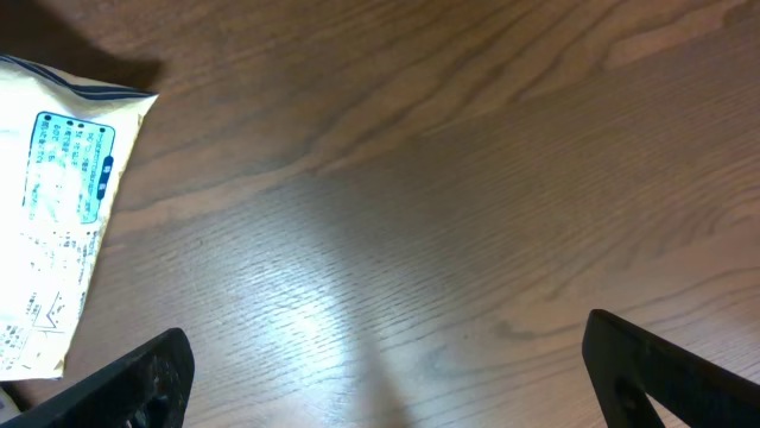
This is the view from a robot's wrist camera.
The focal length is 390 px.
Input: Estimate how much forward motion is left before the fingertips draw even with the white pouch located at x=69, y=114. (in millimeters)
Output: ~125mm
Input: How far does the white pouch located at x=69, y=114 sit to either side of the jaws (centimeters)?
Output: left 15.8cm
